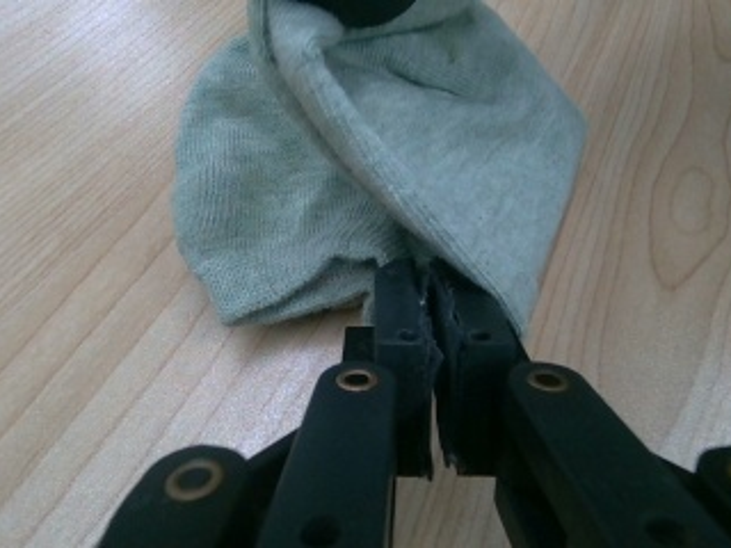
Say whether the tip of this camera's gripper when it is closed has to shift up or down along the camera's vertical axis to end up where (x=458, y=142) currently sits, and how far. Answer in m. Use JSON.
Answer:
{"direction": "up", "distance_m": 0.038}

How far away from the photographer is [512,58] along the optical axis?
134 mm

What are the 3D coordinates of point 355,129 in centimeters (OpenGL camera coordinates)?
(-0.2, 2.3, -8.0)

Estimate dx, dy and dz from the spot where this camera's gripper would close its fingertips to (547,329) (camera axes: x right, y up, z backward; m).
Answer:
(0.033, -0.006, -0.008)

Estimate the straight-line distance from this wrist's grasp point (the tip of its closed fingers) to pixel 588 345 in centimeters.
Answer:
4.5

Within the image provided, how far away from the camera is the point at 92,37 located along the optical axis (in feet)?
0.52

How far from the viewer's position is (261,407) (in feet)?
0.36

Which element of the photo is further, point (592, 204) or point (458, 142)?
point (592, 204)

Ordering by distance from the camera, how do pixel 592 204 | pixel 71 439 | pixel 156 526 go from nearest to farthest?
pixel 156 526 < pixel 71 439 < pixel 592 204

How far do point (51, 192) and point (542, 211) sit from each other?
0.419ft

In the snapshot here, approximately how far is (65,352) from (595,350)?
0.410ft

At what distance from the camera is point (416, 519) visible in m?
0.10

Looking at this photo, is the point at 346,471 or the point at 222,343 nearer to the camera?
the point at 346,471

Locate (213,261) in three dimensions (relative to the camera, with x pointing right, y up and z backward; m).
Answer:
(-0.031, 0.003, -0.101)

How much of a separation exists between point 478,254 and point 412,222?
15 millimetres

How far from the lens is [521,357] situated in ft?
0.25

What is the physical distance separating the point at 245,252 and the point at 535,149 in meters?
0.08

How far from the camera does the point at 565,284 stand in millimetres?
127

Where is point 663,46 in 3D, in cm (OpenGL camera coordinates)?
(10.4, 7.9, -16.9)

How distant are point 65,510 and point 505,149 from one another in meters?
0.13

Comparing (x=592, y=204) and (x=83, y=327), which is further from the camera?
(x=592, y=204)

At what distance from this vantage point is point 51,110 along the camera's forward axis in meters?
0.15

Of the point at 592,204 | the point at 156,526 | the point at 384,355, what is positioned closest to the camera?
the point at 156,526

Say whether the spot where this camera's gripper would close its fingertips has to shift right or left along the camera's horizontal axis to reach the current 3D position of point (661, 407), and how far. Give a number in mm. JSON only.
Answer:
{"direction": "right", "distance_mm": 58}

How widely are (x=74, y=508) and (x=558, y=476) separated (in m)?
0.10

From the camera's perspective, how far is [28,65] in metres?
0.15

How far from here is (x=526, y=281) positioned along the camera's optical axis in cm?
9.9
